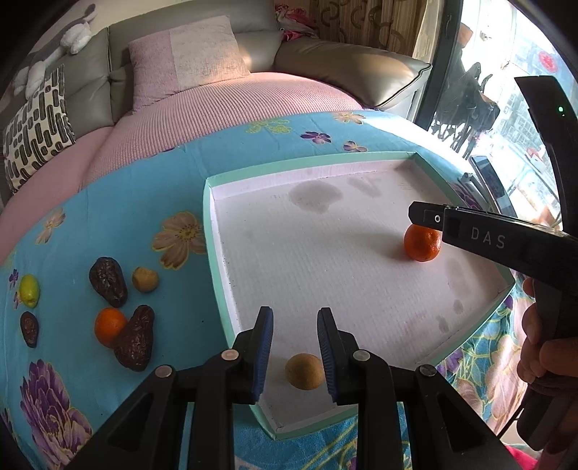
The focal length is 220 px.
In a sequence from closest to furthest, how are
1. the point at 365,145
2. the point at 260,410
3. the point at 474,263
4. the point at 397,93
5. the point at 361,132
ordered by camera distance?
the point at 260,410
the point at 474,263
the point at 365,145
the point at 361,132
the point at 397,93

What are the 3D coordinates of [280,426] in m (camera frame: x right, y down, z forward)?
(-0.009, 0.120, 0.121)

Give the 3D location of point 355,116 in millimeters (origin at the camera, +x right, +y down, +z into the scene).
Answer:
(133, -294, 393)

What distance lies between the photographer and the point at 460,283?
188 mm

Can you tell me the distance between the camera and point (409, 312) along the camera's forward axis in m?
0.171

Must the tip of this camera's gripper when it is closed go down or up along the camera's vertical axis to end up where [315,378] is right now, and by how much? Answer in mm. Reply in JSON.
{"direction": "down", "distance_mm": 40}

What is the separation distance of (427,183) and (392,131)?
0.596ft

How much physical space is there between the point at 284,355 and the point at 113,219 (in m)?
0.263

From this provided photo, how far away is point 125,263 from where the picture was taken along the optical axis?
186mm

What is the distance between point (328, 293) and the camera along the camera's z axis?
0.585 ft

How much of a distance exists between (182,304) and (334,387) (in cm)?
14.8

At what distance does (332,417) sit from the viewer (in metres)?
0.110

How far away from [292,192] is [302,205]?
0.023m

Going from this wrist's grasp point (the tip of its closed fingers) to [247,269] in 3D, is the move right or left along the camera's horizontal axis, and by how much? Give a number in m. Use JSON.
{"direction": "left", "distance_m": 0.038}

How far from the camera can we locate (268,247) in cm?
19.9

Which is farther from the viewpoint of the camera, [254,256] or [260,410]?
[254,256]

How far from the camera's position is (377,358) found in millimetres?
71

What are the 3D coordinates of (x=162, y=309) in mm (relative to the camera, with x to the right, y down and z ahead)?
(-113, 47, 164)

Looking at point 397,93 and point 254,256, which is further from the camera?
point 397,93

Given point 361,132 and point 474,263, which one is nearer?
point 474,263

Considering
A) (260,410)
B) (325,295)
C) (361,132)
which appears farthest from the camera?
(361,132)

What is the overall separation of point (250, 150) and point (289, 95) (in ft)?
0.932

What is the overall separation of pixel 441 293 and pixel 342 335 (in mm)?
158

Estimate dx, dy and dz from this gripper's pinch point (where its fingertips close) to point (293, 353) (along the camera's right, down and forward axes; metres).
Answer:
(0.001, 0.037, 0.021)

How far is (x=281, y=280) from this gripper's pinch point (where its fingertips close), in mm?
55

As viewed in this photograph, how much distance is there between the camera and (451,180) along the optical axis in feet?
0.940

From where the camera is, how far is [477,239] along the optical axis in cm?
7.5
